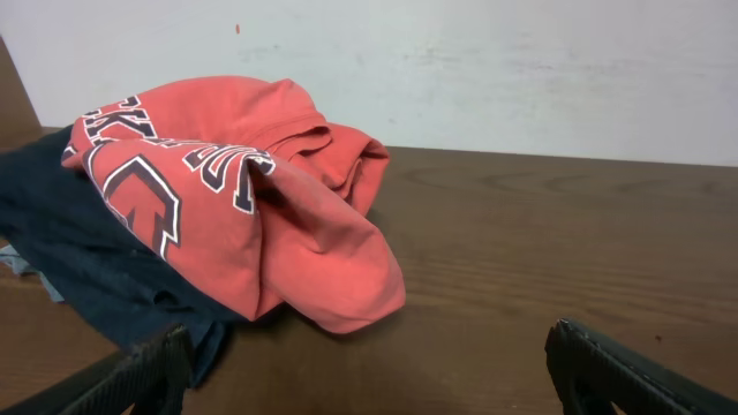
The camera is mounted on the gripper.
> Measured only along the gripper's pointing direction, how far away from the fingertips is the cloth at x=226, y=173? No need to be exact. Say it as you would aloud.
one hundred ten millimetres
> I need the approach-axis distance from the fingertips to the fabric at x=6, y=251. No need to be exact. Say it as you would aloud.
one hundred eighty-seven millimetres
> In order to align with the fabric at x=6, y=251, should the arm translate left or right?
left
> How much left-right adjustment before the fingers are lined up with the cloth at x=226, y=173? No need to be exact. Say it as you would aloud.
left seventy-four millimetres
